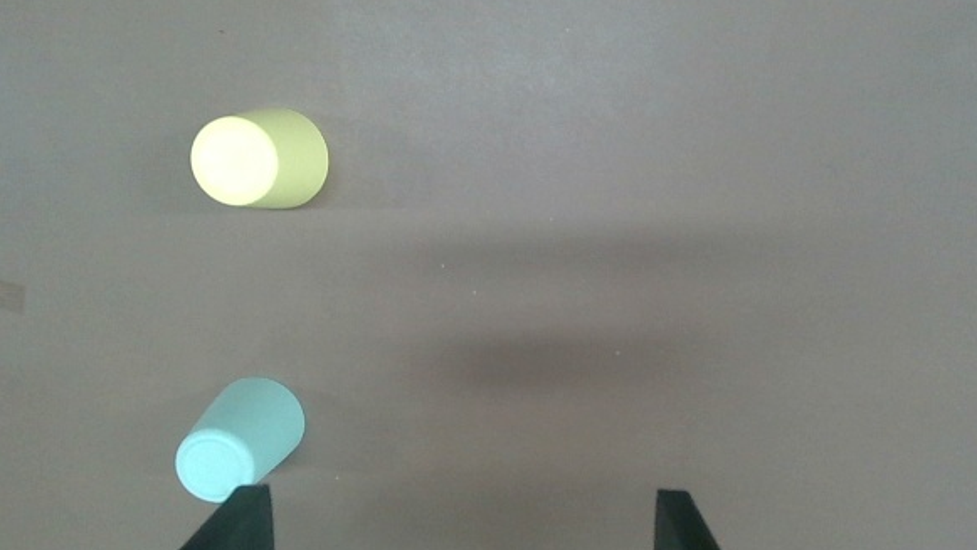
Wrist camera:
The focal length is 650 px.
Input: Gust hitting the light blue cup near (249, 428) on its outward-facing side: would it move right or left in the photo?
Output: right
Input: With y measured downward from the top of the image, whose center has the lower y number, the yellow cup near (258, 158) or the light blue cup near (249, 428)?
Output: the yellow cup
Input: Which side edge of the image is the light blue cup near (249, 428) close to, left or right?
Output: left
Input: Scanning the photo bottom row first and moving up, which gets encountered later, the light blue cup near (249, 428) or the yellow cup near (258, 158)?
Output: the yellow cup
